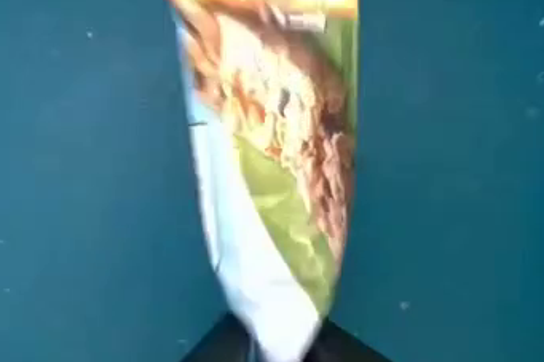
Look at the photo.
**Are the gripper fingertips closer than 6 centimetres to the tan-and-green granola bar near x=270, y=136? Return a boolean.**
True

